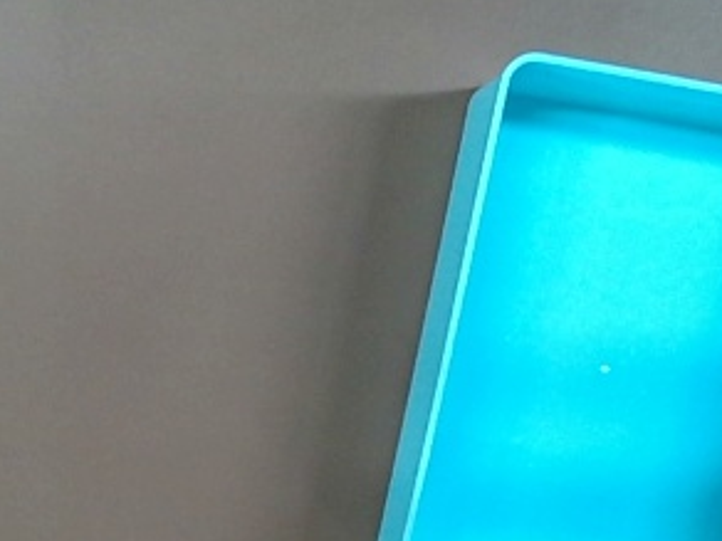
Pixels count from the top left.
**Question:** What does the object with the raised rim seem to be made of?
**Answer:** Smooth plastic, by the look of it

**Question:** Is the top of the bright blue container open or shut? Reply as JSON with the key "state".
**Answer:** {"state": "open"}

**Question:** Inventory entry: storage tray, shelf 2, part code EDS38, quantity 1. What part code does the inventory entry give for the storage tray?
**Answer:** The part code given for the storage tray is EDS38.

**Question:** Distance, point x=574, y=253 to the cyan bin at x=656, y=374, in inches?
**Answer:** 3.5 inches

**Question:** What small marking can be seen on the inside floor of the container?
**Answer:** A tiny pale speck

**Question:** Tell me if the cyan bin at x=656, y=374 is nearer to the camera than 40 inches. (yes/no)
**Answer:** yes

